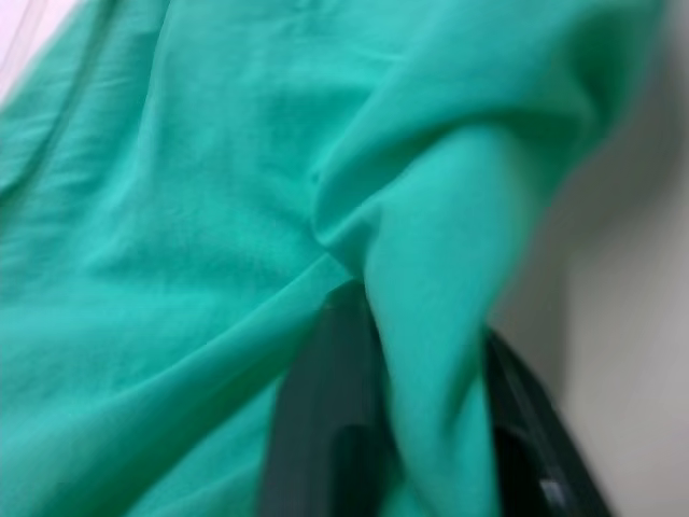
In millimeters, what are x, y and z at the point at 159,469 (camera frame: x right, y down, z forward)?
(-36, 42, 81)

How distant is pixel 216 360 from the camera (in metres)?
0.09

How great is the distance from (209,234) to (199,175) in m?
0.02

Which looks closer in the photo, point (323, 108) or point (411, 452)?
point (411, 452)

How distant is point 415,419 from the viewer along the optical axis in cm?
6.1

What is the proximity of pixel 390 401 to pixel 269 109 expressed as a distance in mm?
78

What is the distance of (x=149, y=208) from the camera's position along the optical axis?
0.11 metres

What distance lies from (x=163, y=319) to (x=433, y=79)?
0.247 ft

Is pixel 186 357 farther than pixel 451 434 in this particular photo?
Yes

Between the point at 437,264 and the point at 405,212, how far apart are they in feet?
0.03

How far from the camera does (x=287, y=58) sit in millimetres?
108

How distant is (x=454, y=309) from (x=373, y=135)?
35mm

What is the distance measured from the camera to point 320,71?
105mm

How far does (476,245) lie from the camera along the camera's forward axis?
0.06 metres

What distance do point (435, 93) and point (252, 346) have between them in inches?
2.32

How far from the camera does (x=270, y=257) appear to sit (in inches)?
3.81

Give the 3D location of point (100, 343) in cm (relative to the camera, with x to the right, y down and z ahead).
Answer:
(-5.5, 2.0, 9.5)

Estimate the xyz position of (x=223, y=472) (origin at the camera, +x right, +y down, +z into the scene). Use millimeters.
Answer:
(-23, 41, 79)

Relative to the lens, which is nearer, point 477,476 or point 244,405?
point 477,476

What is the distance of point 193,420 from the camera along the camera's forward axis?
0.08m

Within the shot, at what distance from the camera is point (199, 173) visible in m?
0.11
